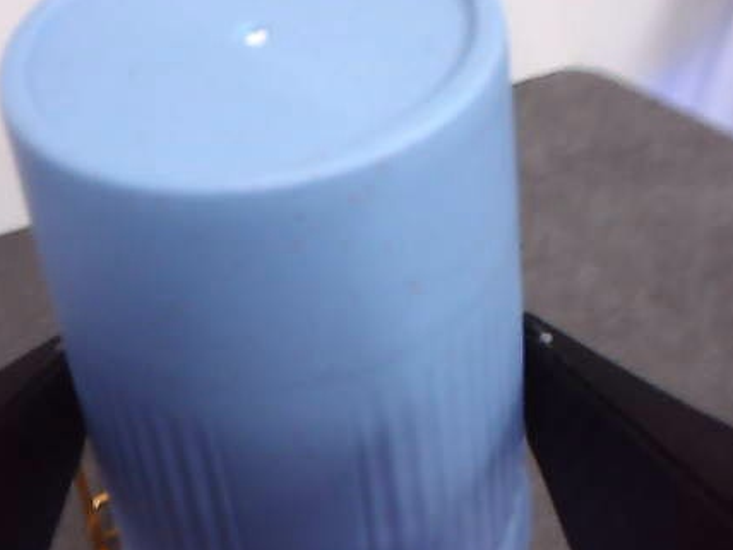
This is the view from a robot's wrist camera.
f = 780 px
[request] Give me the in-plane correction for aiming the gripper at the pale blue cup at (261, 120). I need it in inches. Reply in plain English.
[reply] I'd say 0.2in to the left and 2.0in up.
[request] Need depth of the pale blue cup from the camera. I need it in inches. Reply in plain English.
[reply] 3.1in or so.
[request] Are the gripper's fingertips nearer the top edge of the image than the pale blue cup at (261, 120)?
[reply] No.
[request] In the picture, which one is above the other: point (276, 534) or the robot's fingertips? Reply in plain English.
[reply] The robot's fingertips appear above point (276, 534) in the picture.
